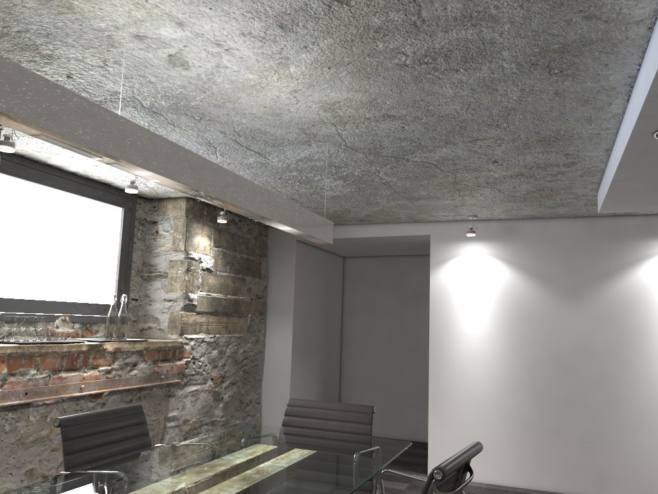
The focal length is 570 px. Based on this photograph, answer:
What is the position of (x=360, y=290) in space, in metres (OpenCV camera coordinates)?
(0.37, 0.50, 6.61)

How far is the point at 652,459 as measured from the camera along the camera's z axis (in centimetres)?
419

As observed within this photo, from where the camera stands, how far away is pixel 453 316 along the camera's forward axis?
4.85 m

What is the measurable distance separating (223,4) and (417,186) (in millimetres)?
2317

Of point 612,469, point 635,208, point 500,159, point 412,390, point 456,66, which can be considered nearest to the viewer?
point 456,66

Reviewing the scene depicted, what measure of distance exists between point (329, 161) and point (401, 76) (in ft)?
3.86

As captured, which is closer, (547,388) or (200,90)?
(200,90)

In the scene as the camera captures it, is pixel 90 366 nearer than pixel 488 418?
Yes

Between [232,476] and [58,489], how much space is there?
0.53 meters

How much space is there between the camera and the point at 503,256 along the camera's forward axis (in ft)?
15.6

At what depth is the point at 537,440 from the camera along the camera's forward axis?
4.49 metres

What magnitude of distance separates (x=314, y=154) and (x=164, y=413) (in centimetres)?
218

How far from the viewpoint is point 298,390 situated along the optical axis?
5.47m

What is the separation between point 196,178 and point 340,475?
1124 millimetres

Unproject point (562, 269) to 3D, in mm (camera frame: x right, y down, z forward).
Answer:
(1882, 179, 4591)

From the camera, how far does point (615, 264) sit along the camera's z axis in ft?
14.6

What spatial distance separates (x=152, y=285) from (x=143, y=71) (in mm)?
2473

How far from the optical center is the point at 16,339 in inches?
131

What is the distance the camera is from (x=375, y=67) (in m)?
2.05

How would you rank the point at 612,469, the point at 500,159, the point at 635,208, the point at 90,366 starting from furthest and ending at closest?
the point at 612,469, the point at 635,208, the point at 90,366, the point at 500,159

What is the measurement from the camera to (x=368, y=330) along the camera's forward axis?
6.51 m

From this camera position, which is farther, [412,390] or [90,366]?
[412,390]

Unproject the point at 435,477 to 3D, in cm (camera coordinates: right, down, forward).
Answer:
(30, 65, 162)
